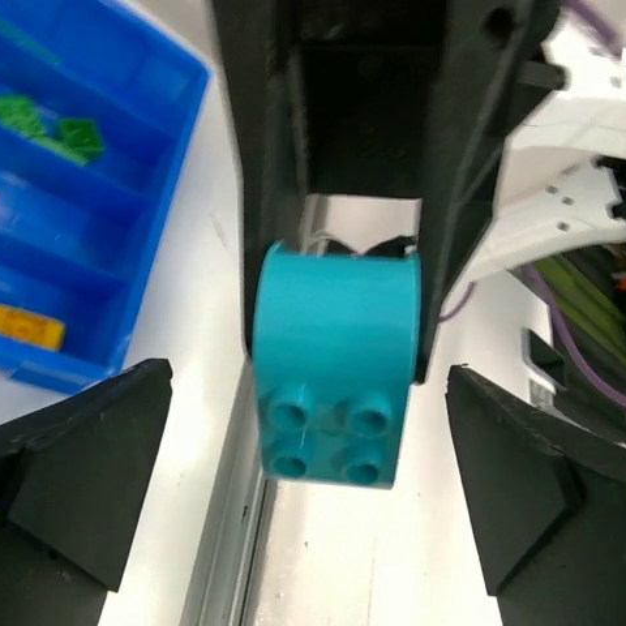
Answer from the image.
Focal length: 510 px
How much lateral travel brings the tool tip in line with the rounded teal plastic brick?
0.8 cm right
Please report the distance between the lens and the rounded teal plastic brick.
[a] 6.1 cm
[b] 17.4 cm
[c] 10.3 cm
[c] 10.3 cm
